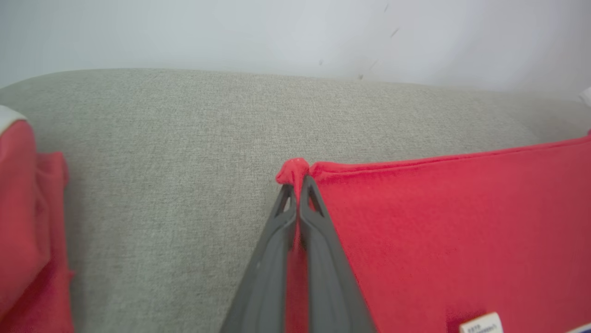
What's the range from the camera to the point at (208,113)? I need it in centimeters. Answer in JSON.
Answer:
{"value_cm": 18.5}
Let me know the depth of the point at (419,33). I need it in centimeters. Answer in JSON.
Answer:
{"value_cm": 38.5}
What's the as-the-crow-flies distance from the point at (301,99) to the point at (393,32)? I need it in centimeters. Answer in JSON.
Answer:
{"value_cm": 28.3}
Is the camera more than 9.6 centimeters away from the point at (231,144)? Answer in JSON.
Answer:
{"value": true}
